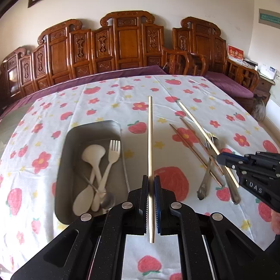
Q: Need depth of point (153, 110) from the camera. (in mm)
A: 404 millimetres from the camera.
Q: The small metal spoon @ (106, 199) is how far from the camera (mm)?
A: About 200 millimetres.
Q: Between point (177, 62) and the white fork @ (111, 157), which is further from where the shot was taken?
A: Point (177, 62), I'd say.
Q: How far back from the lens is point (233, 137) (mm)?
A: Somewhere near 315 millimetres.
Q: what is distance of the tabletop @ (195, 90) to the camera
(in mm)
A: Estimated at 521 millimetres.
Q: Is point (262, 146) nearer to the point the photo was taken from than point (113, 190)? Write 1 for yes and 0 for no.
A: 0
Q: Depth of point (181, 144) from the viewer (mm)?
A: The depth is 301 millimetres.
